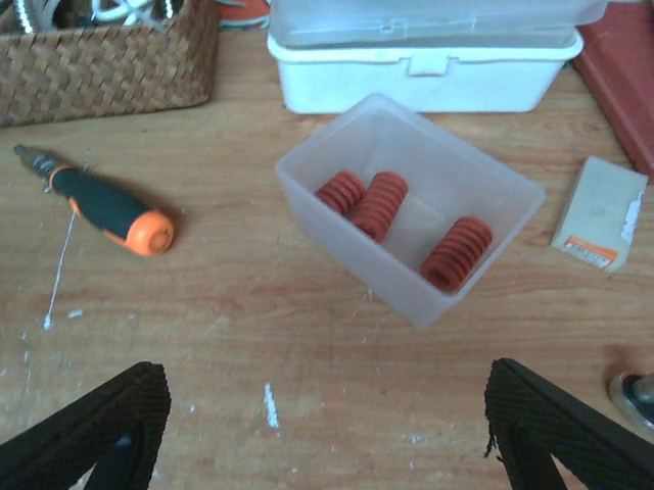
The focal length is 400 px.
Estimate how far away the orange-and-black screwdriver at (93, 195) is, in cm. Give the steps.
Actual span: about 3.5 cm
Endpoints: (80, 216), (104, 178)
Span in pixels = sqrt((104 - 80)^2 + (216 - 178)^2) = 45 px
Distance from the camera = focal length * actual span / span in pixels = 400 * 3.5 / 45 = 31.1 cm
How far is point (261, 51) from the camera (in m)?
0.445
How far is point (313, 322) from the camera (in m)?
0.281
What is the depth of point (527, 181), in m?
0.254
